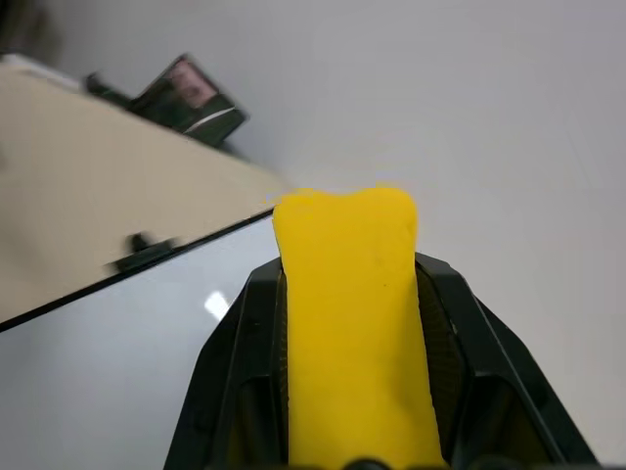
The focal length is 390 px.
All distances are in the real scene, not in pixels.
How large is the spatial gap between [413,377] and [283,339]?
0.027 m

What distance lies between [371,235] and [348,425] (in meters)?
0.041

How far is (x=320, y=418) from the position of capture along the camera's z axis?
7.2 cm

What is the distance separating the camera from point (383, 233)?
0.297 ft

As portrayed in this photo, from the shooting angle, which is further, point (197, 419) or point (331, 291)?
point (331, 291)

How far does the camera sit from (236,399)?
0.188ft

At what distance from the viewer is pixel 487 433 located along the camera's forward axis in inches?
2.43

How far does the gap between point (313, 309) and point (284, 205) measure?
0.032 meters

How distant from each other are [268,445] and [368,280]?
3.8 cm

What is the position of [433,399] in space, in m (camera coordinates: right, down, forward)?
(0.024, 0.031, 0.072)

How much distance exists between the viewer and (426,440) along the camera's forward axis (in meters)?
0.070

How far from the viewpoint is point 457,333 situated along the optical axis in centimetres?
6.4

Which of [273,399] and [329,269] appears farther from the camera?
[329,269]

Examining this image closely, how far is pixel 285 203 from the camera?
10.2cm

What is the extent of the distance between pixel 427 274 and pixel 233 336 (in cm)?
4.2

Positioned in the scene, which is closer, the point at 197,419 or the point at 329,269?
the point at 197,419

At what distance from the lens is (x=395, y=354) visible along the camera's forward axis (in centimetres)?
7.7

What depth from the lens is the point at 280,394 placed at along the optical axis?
61 mm

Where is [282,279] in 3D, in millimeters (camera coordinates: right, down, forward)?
(-6, 10, 86)

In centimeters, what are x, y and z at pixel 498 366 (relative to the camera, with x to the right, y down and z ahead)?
(3.0, 2.1, 6.0)
